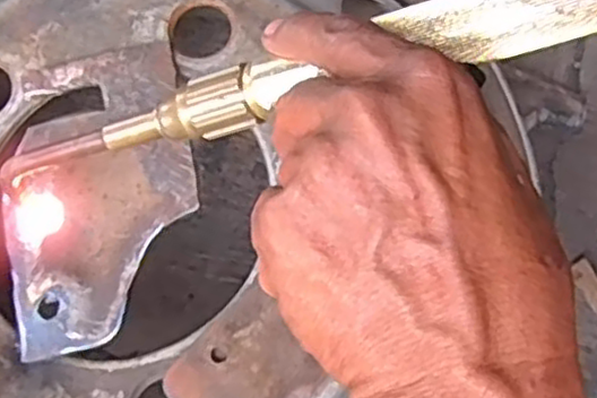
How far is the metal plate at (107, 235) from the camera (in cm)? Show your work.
Opposite edges: (100, 110), (100, 345)
True size ≈ 11.7 cm
Size in pixels = 345 − 110 = 235 px
Focal length ≈ 770 px
Depth = focal length × true size / size in pixels = 770 × 11.7 / 235 = 38.3 cm
